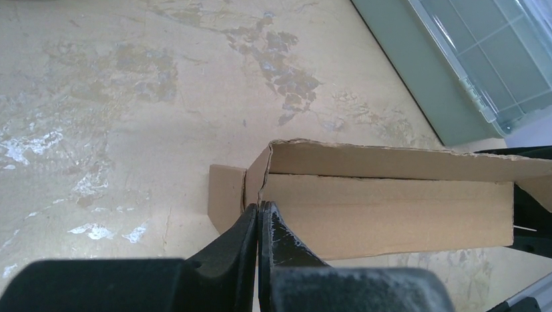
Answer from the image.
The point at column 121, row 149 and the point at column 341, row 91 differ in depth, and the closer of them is the point at column 121, row 149.
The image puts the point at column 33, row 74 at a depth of 0.315m.
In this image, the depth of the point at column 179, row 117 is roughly 0.367m.
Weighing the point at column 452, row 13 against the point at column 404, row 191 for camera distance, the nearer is the point at column 404, row 191.
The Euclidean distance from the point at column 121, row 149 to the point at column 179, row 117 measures 0.078m.
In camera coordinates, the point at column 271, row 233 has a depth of 0.104m.
